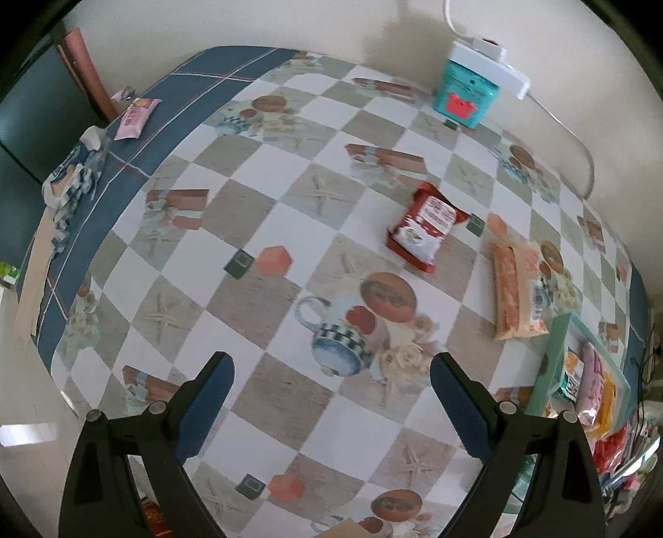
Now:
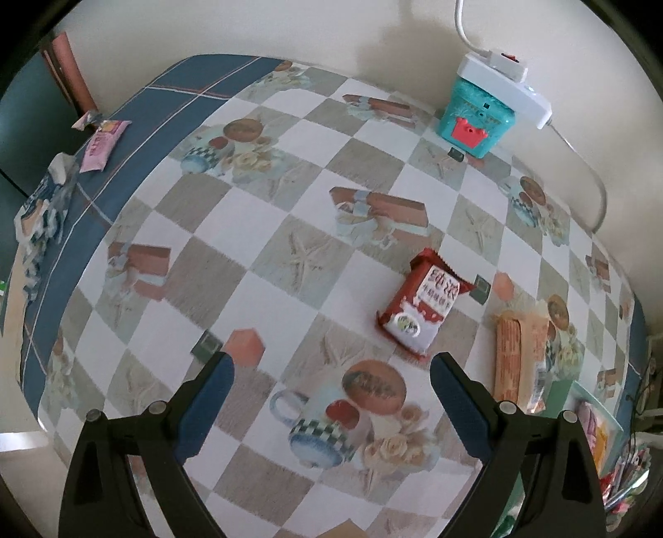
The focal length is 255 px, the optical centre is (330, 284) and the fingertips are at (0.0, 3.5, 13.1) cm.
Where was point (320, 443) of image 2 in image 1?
[341, 347]
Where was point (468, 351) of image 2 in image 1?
[469, 274]
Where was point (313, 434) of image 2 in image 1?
[334, 338]
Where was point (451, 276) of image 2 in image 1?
[448, 204]
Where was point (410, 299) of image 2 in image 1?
[414, 218]
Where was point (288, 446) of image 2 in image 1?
[310, 352]
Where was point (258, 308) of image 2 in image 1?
[286, 230]
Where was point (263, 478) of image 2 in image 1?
[284, 390]
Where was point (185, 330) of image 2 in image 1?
[220, 250]
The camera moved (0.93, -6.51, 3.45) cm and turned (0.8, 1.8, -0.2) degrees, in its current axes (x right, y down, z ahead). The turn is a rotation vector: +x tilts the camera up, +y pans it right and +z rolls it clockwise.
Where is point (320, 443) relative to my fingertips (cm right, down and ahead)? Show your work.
In image 1: (341, 347)
Lens distortion: too large to triangulate
Estimated depth ≈ 16.4 cm
Right of the camera ≈ -0.7 cm
Down from the camera ≈ 11.9 cm
From the fingertips = (right, down, depth) - fingertips = (-0.7, 11.9, 16.4) - (0.0, 3.5, 13.1) = (-0.7, 8.4, 3.3) cm
If I closed now, would that point be between the fingertips? no
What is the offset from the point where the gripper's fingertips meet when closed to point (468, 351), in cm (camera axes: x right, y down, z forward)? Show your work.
In image 1: (469, 274)
Lens distortion: too large to triangulate
Estimated depth ≈ 19.1 cm
Right of the camera ≈ 11.9 cm
Down from the camera ≈ 5.8 cm
From the fingertips = (right, down, depth) - fingertips = (11.9, 5.8, 19.1) - (0.0, 3.5, 13.1) = (11.9, 2.3, 6.0) cm
If I closed now, would that point be between the fingertips? no
